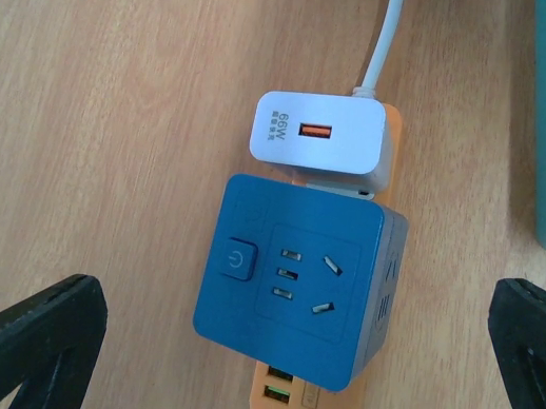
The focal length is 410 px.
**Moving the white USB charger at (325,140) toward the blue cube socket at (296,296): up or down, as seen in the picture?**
Down

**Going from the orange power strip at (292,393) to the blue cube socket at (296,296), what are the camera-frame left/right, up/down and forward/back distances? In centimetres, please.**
0.2 cm to the right, then 6.3 cm up, then 5.3 cm back

